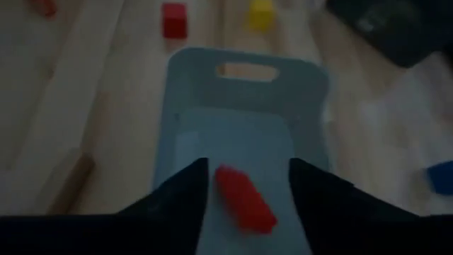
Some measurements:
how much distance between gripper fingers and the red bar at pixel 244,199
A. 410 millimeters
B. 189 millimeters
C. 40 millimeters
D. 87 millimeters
D
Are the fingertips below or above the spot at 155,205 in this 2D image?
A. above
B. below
A
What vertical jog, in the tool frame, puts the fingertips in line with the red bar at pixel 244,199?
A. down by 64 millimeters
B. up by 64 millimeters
A
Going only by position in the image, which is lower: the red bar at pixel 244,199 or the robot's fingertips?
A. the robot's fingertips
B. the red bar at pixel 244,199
B
